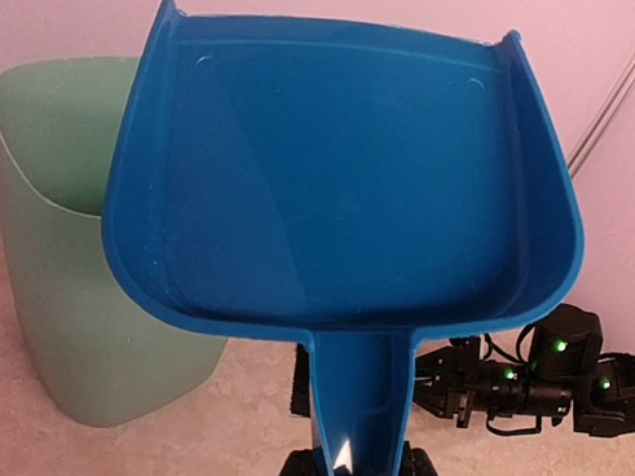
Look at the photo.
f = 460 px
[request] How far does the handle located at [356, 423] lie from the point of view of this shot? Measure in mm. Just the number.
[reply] 82
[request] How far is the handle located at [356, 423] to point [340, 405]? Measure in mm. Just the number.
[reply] 5
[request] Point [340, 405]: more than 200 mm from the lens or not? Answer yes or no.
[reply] No
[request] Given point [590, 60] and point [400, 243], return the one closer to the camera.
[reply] point [400, 243]
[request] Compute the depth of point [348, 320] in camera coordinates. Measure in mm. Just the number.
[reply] 111
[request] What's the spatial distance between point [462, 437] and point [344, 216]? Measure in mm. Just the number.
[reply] 487
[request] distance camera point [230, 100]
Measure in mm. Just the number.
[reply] 130
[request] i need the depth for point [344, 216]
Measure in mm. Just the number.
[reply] 121
